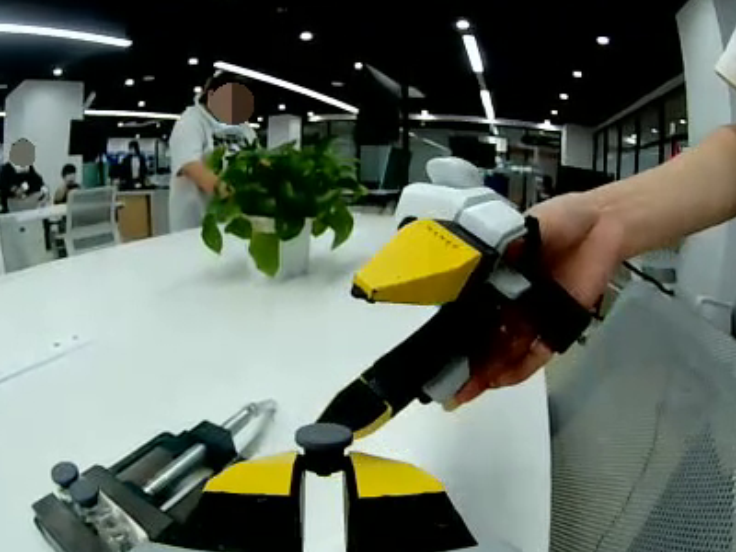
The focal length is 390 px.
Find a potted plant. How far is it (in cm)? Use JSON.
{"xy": [284, 195], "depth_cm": 72.5}
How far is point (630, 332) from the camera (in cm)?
27.9
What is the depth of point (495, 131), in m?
5.26
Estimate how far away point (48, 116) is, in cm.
416.1
